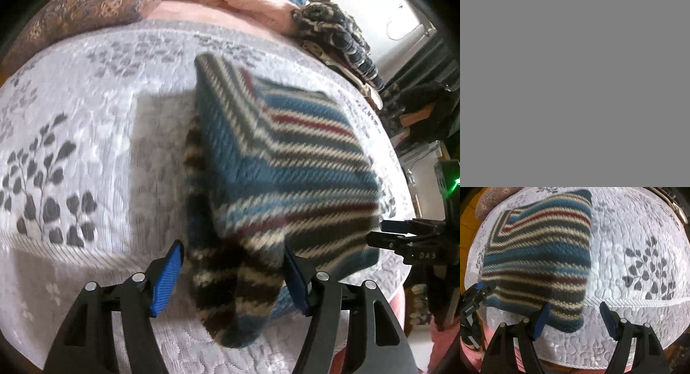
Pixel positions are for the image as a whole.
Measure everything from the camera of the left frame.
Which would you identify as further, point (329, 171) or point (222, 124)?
point (329, 171)

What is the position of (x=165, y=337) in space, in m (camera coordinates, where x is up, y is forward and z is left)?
(-0.124, 0.109, 0.056)

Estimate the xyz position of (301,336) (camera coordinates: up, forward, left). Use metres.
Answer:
(-0.159, 0.139, -0.081)

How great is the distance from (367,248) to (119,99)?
1.212 ft

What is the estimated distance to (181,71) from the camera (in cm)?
22.0

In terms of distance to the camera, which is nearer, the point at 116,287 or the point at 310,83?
the point at 116,287

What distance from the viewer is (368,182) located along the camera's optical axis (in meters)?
0.173

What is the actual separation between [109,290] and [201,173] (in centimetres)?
8.8

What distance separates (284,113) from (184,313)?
8.35 inches

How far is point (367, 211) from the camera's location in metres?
0.165

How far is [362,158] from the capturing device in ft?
0.586

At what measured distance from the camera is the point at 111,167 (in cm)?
14.5

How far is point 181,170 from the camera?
0.542ft

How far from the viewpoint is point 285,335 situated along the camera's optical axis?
136mm

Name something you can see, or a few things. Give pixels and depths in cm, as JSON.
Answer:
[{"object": "folded garment", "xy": [287, 161], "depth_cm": 13.9}, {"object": "white quilted bedspread", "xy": [86, 121], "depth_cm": 15.0}]

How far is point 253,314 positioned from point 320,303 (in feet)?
0.137

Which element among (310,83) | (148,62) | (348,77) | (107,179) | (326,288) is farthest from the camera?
(348,77)

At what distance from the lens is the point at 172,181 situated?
0.159 meters
